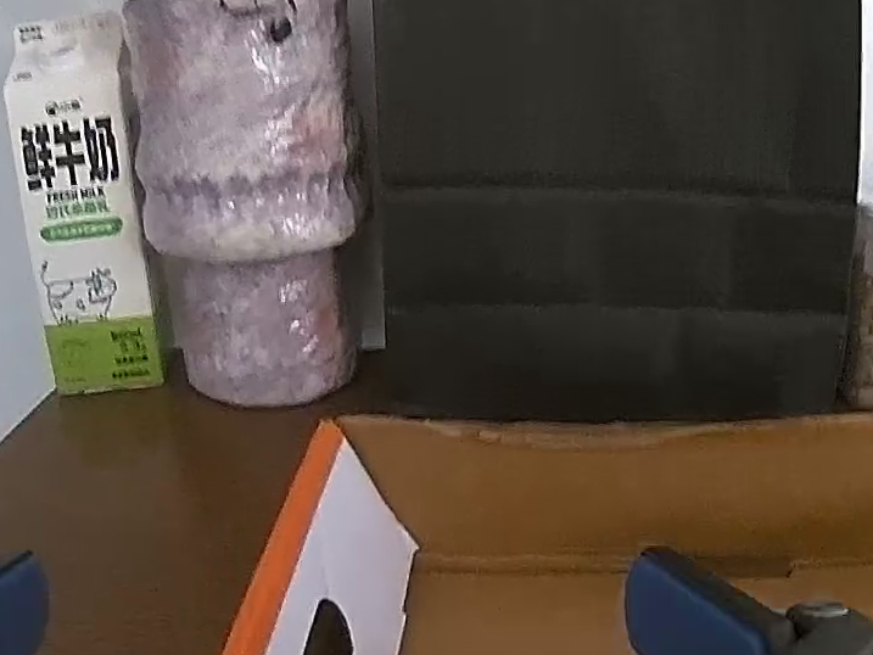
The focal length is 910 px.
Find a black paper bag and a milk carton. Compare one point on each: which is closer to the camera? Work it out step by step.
Black paper bag: at (620, 3), depth ≈ 41.9 cm
Milk carton: at (65, 90), depth ≈ 50.6 cm
Comparison: 41.9 < 50.6
Answer: black paper bag
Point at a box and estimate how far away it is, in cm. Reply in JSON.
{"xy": [430, 563], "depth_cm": 37.1}
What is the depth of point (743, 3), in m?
0.40
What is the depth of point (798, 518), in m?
0.34
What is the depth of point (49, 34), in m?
0.52
